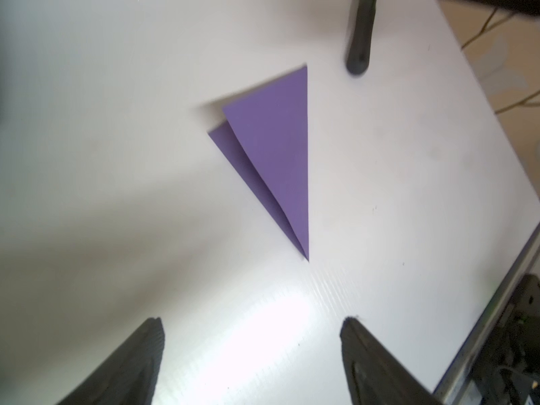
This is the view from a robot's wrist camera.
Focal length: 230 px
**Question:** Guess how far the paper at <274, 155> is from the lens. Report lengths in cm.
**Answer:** 22.0 cm

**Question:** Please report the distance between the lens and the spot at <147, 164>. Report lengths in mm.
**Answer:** 169 mm

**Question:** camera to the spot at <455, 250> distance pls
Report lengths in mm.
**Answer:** 312 mm

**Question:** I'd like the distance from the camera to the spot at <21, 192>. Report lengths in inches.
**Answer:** 5.2 in

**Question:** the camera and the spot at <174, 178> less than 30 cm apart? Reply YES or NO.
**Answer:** YES

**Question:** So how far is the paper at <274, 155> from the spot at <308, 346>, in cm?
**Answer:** 16.7 cm

